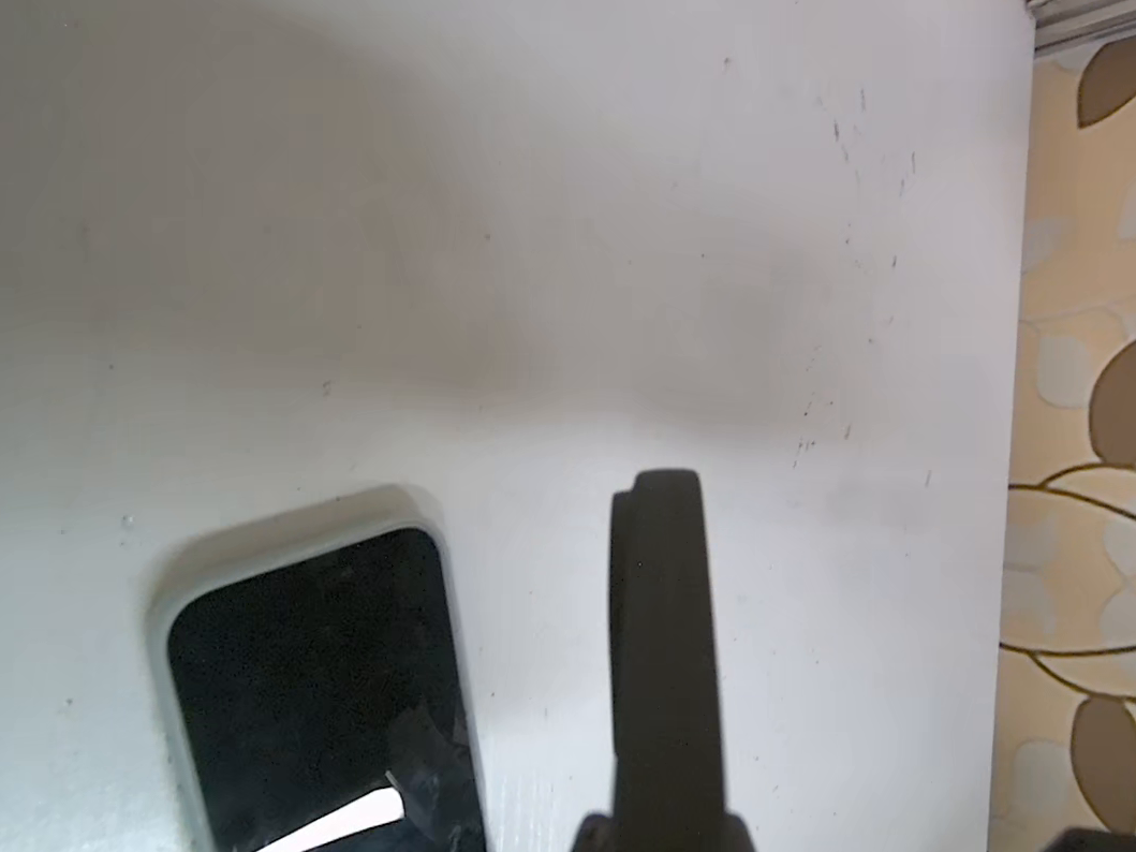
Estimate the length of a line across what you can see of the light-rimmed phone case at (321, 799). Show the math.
Real size ≈ 7.7 cm
Opposite edges: (190, 825), (479, 768)
Size in the image = √((479 - 190)² + (825 - 768)²) = 295 px
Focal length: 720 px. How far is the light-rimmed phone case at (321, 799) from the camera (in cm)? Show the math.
Distance = focal length × real size / size in the image = 720 × 7.7 / 295 = 18.8 cm
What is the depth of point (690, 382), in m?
0.308
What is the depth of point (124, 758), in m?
0.166
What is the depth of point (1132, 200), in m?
0.637
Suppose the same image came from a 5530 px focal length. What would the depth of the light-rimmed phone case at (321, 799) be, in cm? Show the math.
Distance = focal length × real size / size in the image = 5530 × 7.7 / 295 = 144.3 cm
